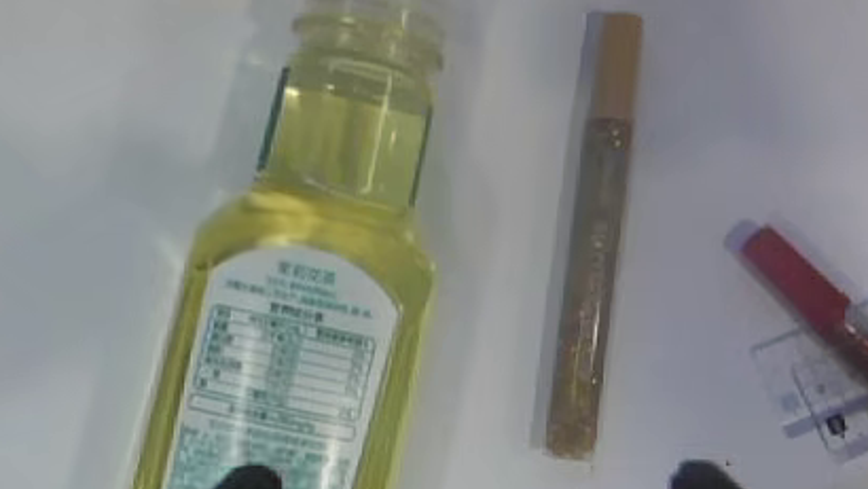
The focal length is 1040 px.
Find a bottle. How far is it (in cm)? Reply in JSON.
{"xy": [308, 284], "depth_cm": 23.5}
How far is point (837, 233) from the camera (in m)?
0.315
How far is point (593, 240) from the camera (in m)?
0.297
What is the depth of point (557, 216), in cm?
30.7
